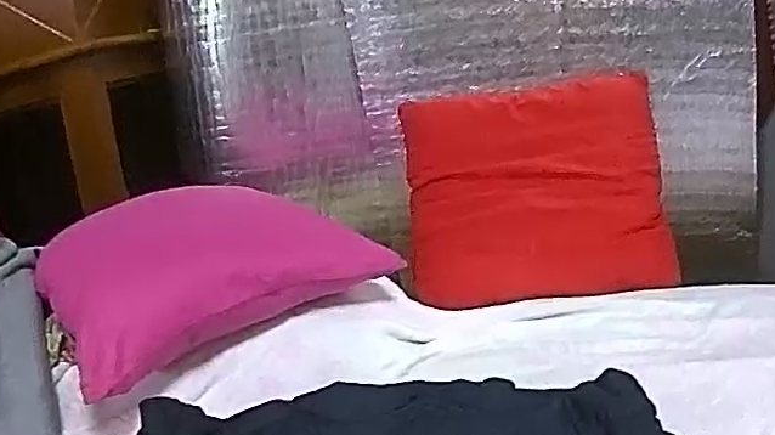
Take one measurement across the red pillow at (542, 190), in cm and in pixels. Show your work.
Actual size ≈ 39.0 cm
Endpoints: (409, 206), (661, 177)
Size in pixels = sqrt((661 - 409)^2 + (206 - 177)^2) = 254 px
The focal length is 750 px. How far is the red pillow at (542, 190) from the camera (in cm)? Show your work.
Distance = focal length * actual size / size in pixels = 750 * 39.0 / 254 = 115.2 cm
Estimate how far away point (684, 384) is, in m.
0.75
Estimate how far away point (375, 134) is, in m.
1.23
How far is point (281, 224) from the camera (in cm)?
85.8
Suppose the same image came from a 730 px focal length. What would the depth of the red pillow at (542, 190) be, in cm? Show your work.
Distance = focal length * actual size / size in pixels = 730 * 39.0 / 254 = 112.1 cm
